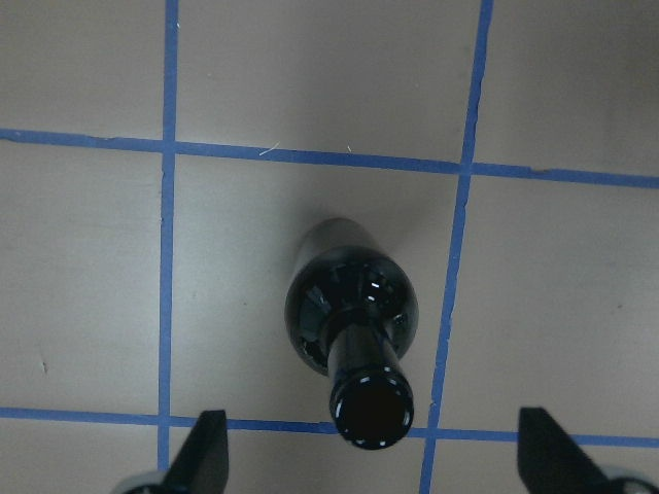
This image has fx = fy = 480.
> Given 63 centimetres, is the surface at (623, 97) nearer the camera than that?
Yes
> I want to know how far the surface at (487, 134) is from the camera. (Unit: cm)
38.7 centimetres
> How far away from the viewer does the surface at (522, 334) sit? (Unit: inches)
16.5 inches
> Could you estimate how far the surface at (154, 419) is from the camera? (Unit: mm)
423 millimetres
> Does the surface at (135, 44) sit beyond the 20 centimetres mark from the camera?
Yes
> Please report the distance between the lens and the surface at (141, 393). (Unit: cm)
41.8 centimetres
